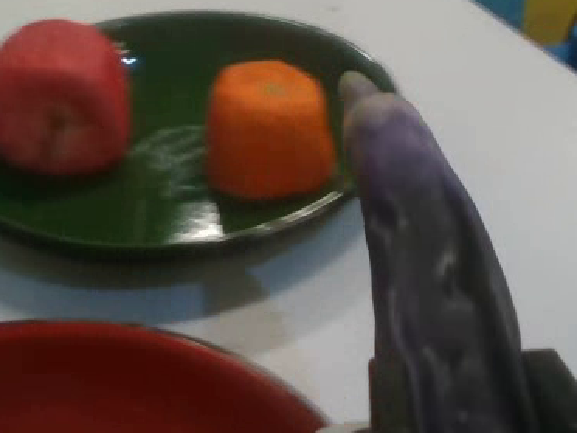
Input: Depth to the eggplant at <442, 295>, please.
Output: ~19.2 centimeters
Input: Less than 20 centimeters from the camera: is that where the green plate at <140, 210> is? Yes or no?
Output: no
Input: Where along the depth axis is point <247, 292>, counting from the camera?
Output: ~39.8 centimeters
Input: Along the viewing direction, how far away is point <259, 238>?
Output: ~38.7 centimeters
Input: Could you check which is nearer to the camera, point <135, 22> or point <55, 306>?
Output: point <55, 306>
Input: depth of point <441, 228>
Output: ~19.9 centimeters
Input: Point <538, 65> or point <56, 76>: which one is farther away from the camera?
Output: point <538, 65>
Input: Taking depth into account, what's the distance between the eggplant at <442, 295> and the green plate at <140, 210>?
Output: ~27.3 centimeters
